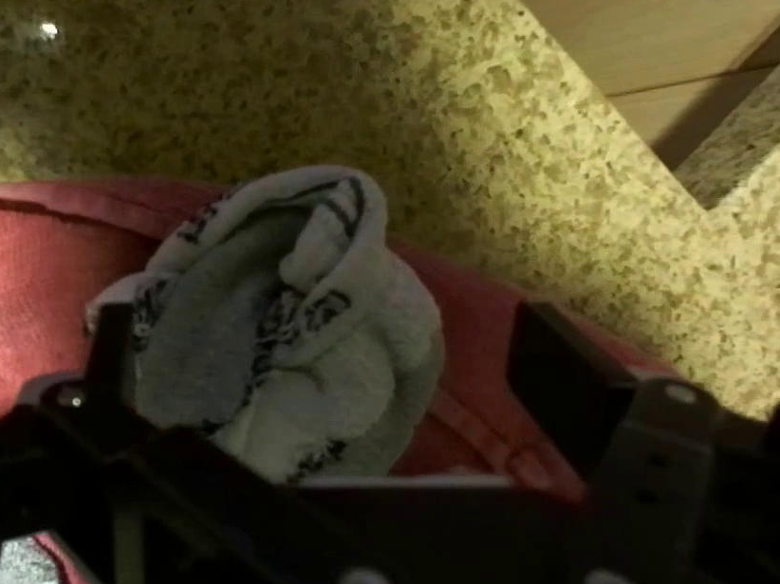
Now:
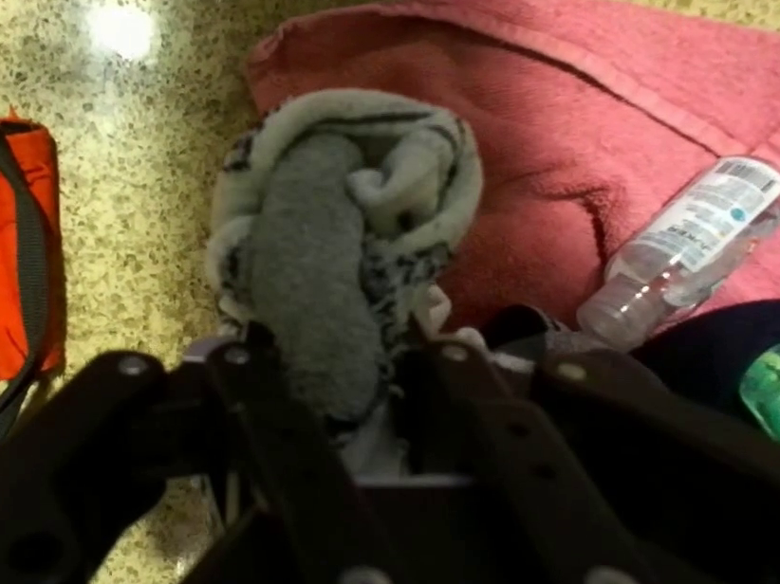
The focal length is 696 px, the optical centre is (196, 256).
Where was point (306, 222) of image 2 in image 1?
moved
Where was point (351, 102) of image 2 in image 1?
moved
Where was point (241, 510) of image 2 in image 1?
on the gripper
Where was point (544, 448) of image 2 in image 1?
on the gripper
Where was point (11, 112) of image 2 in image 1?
out of view
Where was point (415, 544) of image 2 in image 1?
on the gripper
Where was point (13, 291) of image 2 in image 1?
out of view
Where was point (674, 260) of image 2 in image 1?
out of view
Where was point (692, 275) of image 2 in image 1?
out of view
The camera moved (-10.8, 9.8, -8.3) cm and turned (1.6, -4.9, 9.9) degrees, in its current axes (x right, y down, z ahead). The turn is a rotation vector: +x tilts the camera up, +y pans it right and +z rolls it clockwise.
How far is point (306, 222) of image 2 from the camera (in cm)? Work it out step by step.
Match in image 1: it moved, so can't triangulate
Depth by eye ≈ 14.3 cm
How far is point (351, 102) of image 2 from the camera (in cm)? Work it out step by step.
Match in image 1: it moved, so can't triangulate
Depth by eye ≈ 15.0 cm
